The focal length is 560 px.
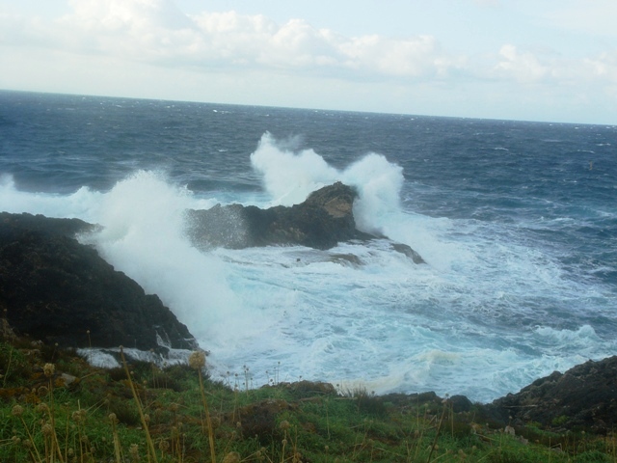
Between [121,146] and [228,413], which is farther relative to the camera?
[121,146]

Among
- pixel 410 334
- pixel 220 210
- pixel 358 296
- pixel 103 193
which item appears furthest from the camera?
pixel 103 193

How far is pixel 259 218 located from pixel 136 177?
6.23 meters

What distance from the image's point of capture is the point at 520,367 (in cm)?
1262

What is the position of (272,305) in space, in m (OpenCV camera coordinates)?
(-0.94, 1.92, 14.65)

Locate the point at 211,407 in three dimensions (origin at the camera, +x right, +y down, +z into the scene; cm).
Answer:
(-110, 199, 636)

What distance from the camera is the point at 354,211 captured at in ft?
84.3

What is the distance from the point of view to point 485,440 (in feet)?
22.0

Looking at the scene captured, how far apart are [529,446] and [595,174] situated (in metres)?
50.8

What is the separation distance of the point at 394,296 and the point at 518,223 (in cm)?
1633

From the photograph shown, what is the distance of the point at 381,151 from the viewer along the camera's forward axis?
200ft

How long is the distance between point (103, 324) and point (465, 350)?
318 inches

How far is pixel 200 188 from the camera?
33750mm

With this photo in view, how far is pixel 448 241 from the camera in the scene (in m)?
24.1

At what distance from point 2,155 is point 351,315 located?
35193 millimetres

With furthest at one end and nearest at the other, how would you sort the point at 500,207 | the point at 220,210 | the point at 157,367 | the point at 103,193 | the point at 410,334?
the point at 500,207, the point at 103,193, the point at 220,210, the point at 410,334, the point at 157,367

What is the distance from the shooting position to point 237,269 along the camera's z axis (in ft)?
56.2

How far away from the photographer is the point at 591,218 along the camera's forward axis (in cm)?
3259

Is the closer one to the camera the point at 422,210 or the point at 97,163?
the point at 422,210

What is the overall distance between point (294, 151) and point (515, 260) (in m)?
22.6

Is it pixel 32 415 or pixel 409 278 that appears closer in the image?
pixel 32 415

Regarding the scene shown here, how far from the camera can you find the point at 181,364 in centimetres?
979

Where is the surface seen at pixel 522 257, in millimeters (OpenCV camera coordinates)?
(8578, 1026, 22609)
